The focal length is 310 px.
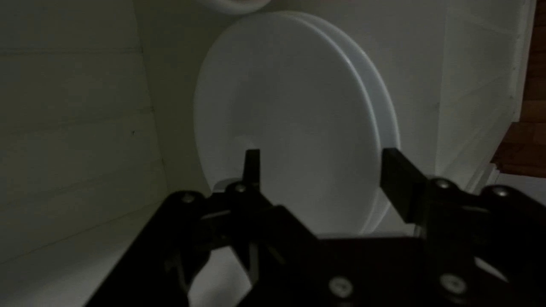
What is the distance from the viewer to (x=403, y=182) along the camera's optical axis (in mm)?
149

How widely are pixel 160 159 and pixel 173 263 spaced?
11.87 inches

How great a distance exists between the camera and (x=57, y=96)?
0.283 metres

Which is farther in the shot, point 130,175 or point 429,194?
point 130,175

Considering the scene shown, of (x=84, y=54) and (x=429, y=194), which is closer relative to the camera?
(x=429, y=194)

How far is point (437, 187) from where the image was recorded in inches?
5.21

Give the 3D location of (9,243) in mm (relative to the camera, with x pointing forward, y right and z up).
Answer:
(273, -231, -77)

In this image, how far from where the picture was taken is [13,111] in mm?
260

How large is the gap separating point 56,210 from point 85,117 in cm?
9.3

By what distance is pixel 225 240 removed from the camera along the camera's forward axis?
0.382 feet

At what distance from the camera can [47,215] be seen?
11.49 inches

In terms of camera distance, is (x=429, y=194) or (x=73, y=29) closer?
(x=429, y=194)

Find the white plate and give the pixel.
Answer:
[290, 106]

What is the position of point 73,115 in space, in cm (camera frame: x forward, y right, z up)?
(29.6, -19.0, 3.8)

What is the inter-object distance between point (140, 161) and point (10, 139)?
0.117m

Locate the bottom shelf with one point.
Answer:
(417, 81)

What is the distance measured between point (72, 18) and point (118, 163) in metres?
0.143

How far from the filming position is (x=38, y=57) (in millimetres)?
269

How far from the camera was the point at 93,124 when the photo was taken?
310 millimetres
